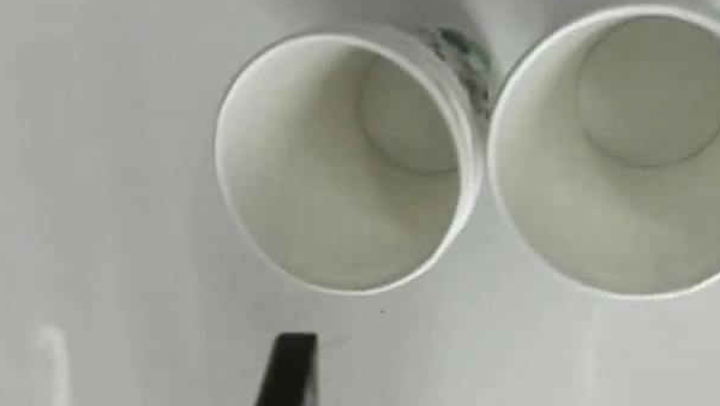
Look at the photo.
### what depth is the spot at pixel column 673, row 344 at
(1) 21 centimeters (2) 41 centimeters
2

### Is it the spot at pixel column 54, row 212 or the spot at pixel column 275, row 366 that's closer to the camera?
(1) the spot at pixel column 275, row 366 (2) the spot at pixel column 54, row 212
1

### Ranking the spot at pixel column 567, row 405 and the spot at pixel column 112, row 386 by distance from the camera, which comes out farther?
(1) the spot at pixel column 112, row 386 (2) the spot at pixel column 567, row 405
1

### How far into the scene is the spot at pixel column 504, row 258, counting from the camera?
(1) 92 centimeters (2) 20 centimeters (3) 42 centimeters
3

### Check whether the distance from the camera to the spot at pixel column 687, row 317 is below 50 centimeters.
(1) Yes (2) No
1

